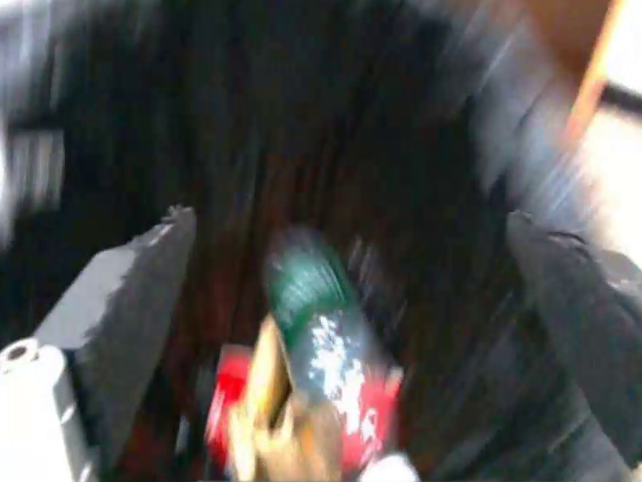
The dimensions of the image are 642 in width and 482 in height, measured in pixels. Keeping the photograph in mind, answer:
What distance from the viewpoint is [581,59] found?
58.5 cm

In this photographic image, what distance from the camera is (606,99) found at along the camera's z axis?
848 millimetres

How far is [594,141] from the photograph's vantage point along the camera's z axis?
0.793 metres

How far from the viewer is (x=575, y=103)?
2.041 feet

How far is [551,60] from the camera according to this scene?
0.603 meters

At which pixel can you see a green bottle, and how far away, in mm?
(310,291), 258 mm

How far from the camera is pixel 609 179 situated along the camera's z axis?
0.724m

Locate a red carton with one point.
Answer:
(226,406)

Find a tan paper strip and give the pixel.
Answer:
(273, 412)

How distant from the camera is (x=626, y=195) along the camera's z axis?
0.701m
